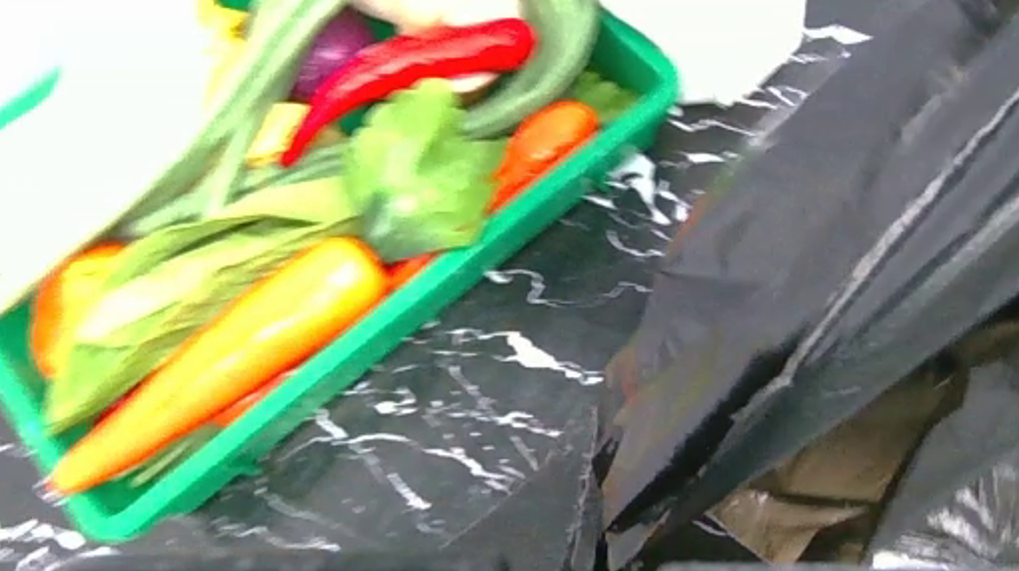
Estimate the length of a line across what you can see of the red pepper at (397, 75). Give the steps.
Actual size ≈ 13.3 cm
Edge pixels: (305, 116), (523, 22)
Size in the image = √((523 − 305)² + (116 − 22)²) = 237 px
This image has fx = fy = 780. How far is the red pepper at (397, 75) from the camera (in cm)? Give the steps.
Distance from the camera = focal length × actual size / size in the image = 780 × 13.3 / 237 = 43.8 cm
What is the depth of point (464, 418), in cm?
43.1
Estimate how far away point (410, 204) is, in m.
0.398
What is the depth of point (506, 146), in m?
0.426
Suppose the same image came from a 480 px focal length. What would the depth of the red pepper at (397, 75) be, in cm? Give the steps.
Distance from the camera = focal length × actual size / size in the image = 480 × 13.3 / 237 = 26.9 cm
